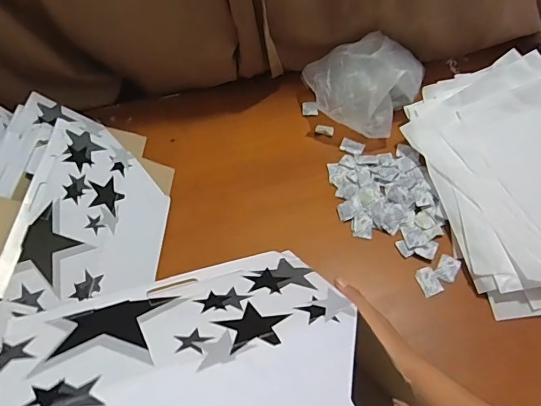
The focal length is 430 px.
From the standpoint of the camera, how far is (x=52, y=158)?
61.6 centimetres

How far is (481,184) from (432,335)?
9.58 inches

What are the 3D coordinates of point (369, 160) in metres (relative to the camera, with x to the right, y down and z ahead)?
(0.172, -0.076, 0.745)

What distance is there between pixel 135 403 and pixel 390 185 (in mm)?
524

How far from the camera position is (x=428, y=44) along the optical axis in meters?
0.808

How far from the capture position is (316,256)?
672 mm

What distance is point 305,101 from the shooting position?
32.57 inches

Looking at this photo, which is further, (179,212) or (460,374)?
(179,212)

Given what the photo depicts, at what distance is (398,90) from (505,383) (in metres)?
0.486

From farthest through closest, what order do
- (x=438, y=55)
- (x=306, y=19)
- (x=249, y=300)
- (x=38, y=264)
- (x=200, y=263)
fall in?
(x=438, y=55)
(x=306, y=19)
(x=200, y=263)
(x=38, y=264)
(x=249, y=300)

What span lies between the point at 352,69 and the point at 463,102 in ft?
0.661

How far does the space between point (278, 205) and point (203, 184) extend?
0.134 m

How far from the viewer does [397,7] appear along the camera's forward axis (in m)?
0.715

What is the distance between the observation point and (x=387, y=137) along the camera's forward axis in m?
0.756

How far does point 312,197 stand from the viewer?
71.6 centimetres

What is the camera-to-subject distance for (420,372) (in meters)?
0.418

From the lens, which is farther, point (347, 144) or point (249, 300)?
point (347, 144)

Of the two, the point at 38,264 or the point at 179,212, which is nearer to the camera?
the point at 38,264

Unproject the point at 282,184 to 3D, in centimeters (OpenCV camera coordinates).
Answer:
(2.0, -3.2, 73.4)

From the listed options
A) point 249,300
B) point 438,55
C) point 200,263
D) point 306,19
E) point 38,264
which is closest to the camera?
point 249,300

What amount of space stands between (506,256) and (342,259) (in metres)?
0.229

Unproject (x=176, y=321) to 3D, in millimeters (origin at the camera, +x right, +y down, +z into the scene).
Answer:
(-79, 98, 368)

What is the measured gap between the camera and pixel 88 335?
1.155ft
